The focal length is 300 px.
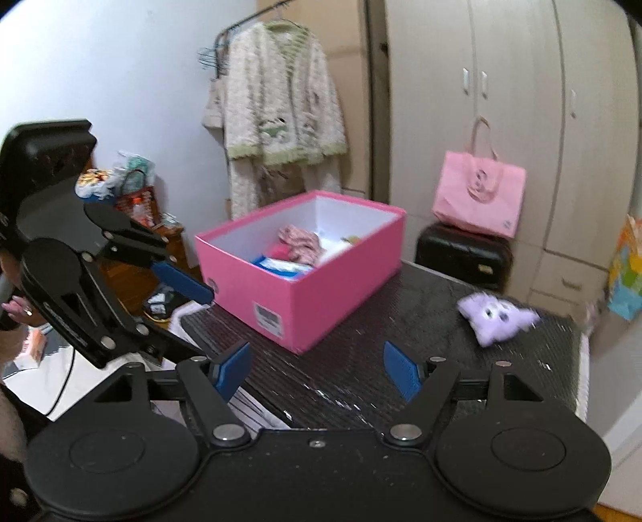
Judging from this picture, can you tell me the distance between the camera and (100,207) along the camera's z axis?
194mm

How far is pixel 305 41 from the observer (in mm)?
991

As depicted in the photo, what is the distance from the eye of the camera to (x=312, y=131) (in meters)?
1.197

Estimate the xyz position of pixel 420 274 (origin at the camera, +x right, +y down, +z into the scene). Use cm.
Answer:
(18.8, -0.8, 51.9)

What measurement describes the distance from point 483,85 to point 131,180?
1546 mm

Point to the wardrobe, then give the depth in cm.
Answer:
(501, 100), 78.0 cm

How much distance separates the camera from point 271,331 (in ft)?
1.206

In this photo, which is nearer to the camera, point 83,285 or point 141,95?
point 83,285

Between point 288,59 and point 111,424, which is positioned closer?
point 111,424

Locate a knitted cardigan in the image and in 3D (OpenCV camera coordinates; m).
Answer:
[281, 109], at (-0.140, -0.670, 1.042)

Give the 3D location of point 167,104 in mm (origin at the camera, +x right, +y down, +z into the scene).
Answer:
(-783, -914, 1232)

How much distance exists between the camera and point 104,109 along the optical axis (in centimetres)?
99.9

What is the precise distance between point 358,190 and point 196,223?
0.944 metres

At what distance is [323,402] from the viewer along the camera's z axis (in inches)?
11.84

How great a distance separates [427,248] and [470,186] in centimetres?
27.9

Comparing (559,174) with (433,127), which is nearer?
(559,174)

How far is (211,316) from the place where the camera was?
0.432 m

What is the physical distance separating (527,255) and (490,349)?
897mm

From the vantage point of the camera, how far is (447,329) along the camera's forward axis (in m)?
0.392
